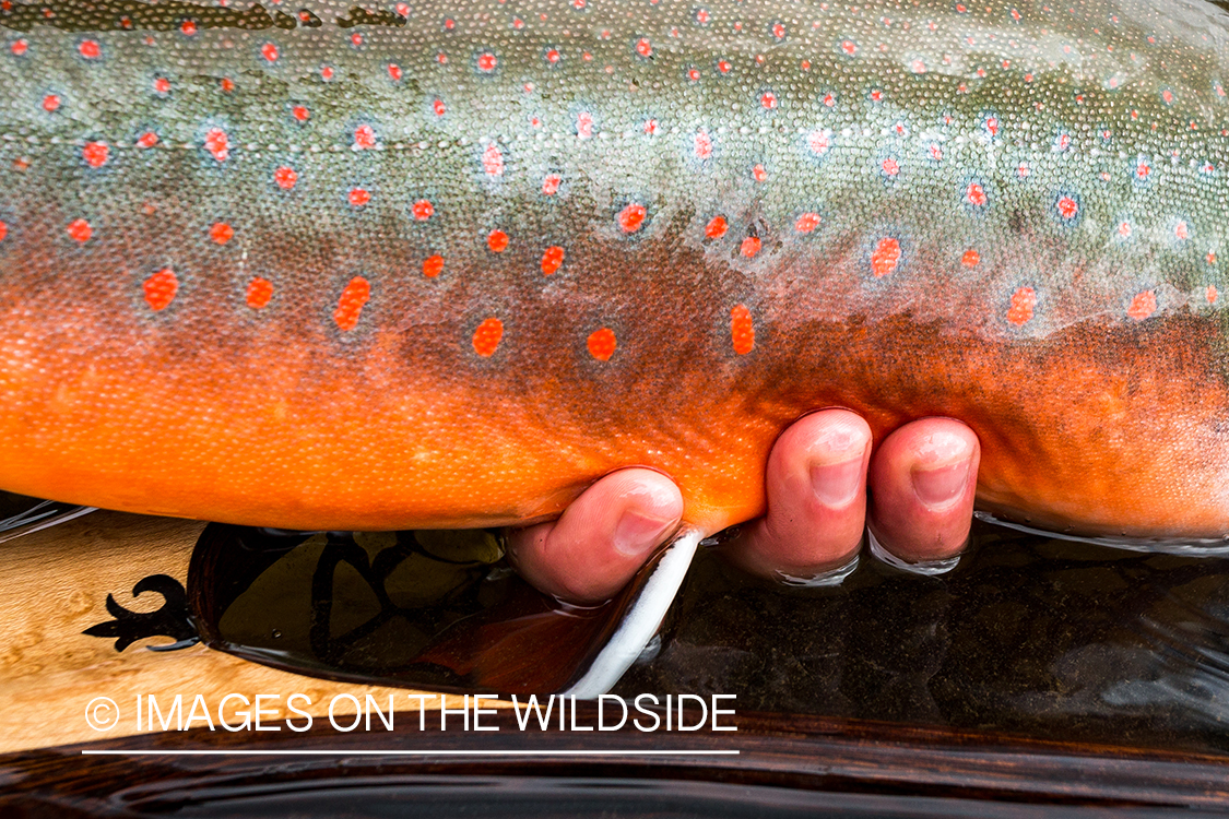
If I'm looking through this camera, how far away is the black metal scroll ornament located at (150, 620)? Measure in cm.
Depth: 22.5 centimeters.
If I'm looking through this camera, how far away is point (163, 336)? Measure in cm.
Depth: 21.0 centimeters.
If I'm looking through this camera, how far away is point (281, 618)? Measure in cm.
Depth: 23.7 centimeters.
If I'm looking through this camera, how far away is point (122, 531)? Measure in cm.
Depth: 24.8 centimeters.
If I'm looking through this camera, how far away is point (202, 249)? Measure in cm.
Depth: 20.8 centimeters.
